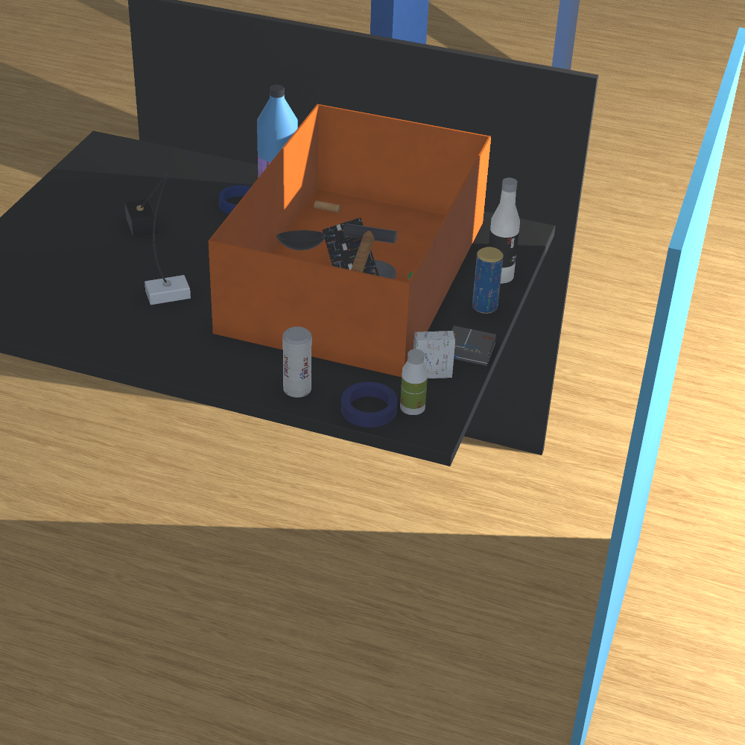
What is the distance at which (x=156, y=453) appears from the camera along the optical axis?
379.8 centimetres

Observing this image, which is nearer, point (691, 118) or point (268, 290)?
point (268, 290)

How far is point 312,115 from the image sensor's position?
3.03 metres

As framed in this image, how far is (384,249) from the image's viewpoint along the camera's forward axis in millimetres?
2995

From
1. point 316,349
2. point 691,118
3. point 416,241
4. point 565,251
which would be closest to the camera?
point 316,349

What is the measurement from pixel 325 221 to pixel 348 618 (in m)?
0.98

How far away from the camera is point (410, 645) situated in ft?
10.79

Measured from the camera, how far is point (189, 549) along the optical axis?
3.51 metres

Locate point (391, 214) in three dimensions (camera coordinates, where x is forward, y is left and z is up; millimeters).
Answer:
(3109, -43, 359)

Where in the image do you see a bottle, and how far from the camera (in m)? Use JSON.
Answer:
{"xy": [506, 229], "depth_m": 2.827}

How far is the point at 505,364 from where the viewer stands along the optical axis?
3698mm

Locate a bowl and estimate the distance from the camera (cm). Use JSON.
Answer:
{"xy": [301, 239], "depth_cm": 293.4}

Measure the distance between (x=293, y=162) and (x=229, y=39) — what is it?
1.917ft

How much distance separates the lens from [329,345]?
8.724 feet

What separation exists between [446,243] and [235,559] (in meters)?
1.15

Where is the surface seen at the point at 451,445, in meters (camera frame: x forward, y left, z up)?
(2.495, -0.143, -0.134)

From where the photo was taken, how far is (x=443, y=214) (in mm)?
3114

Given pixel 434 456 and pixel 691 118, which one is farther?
pixel 691 118

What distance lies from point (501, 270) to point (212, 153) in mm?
1061
